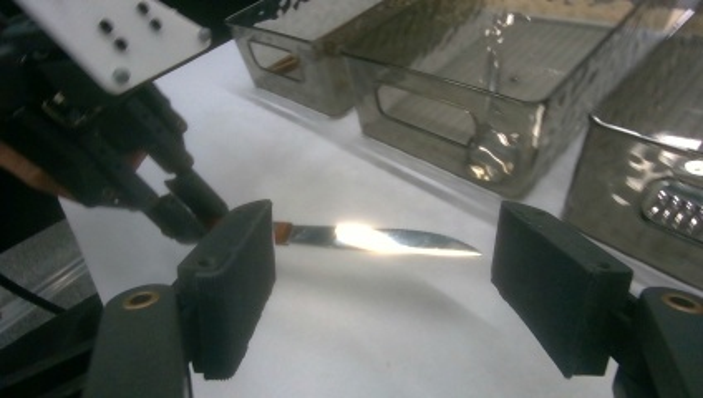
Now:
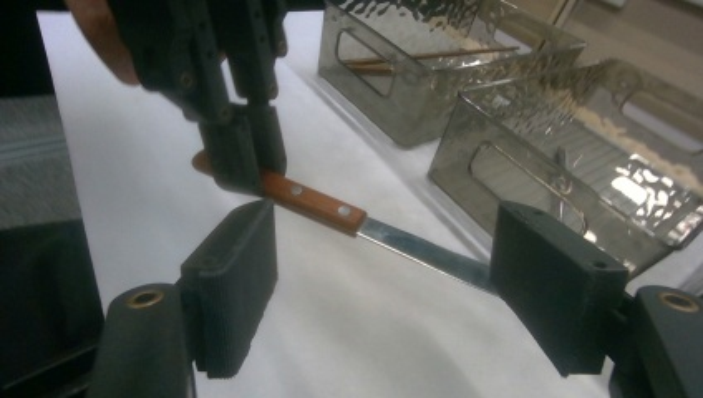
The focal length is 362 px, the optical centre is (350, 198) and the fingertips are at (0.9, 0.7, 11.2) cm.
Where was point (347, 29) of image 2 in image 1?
[251, 39]
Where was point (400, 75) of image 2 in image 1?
[303, 59]
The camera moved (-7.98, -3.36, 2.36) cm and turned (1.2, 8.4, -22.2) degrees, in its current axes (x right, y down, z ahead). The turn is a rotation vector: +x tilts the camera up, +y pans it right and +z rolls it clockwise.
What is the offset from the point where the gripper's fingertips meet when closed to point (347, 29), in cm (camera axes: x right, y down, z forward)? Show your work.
Match in image 1: (251, 39)
Lens distortion: small
With the camera's turn undone = (251, 39) rotated by (-1.2, -8.4, 22.2) degrees = (264, 5)
Shift in x = 264 - 347 = -83 px
Pixels from centre = 264 - 350 = -86 px
Depth = (focal length * move right - pixels from centre * move ahead) / shift = (362 * (-7.98) - (-86) * 2.36) / (-83) = (-2888.76 - (-202.96)) / (-83) = -2685.8 / (-83) = 32.4 cm
Right of the camera ≈ -0.3 cm
Down from the camera ≈ -15.3 cm
From the fingertips = (right, down, depth) - fingertips = (-0.3, -15.3, 32.4) - (0.9, 0.7, 11.2) = (-1.2, -16.0, 21.2) cm
Between the fingers? no
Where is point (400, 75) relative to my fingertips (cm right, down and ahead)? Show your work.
Match in image 1: (303, 59)
Lens distortion: small
With the camera's turn undone = (303, 59) rotated by (-1.2, -8.4, 22.2) degrees = (306, 47)
Shift in x = 306 - 400 = -94 px
Pixels from centre = 306 - 350 = -44 px
Depth = (focal length * move right - pixels from centre * move ahead) / shift = (362 * (-7.98) - (-44) * 2.36) / (-94) = (-2888.76 - (-103.84)) / (-94) = -2784.92 / (-94) = 29.6 cm
Right of the camera = (x - centre x) * depth / focal length = (400 - 350) * 29.6 / 362 = 4.1 cm
Down from the camera = (y - centre y) * depth / focal length = (75 - 198) * 29.6 / 362 = -10.1 cm
From the fingertips = (right, down, depth) - fingertips = (4.1, -10.1, 29.6) - (0.9, 0.7, 11.2) = (3.2, -10.8, 18.4) cm
Between the fingers? no
